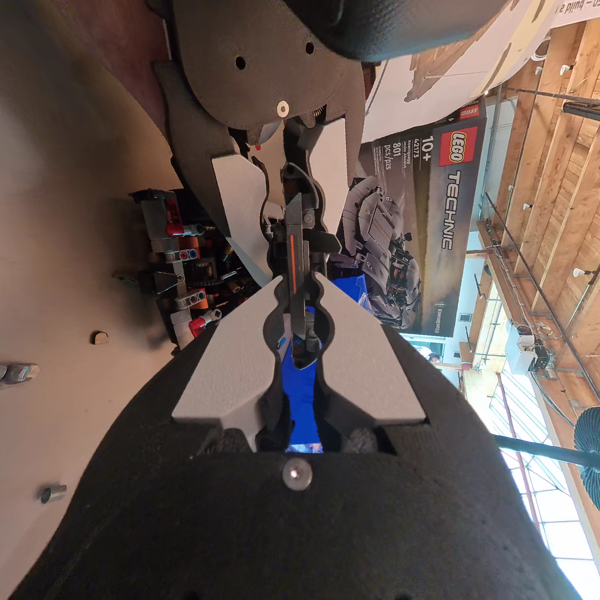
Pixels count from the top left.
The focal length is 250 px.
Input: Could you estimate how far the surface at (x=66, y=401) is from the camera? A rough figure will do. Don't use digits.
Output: fifteen centimetres
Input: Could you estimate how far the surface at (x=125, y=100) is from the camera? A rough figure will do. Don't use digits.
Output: seventeen centimetres
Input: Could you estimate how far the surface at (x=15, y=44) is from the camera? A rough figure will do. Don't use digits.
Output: thirteen centimetres
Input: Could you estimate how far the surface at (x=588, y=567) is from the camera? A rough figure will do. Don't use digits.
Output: three hundred fifty-five centimetres
